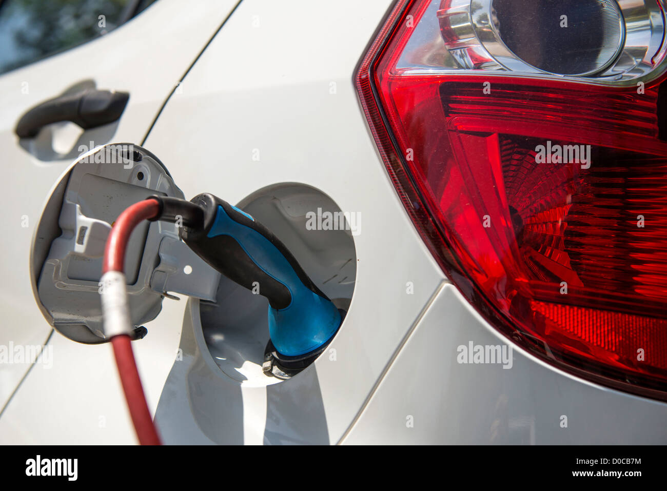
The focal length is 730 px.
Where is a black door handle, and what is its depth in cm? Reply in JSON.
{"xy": [75, 111], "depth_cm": 81.5}
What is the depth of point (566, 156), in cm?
52.1
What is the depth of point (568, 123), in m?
0.52
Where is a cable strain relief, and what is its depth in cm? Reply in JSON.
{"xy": [179, 212], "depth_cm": 57.6}
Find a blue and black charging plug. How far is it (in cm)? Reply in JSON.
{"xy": [262, 272], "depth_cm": 62.1}
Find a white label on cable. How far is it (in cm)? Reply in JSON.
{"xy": [115, 305], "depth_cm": 49.7}
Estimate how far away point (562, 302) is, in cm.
53.6
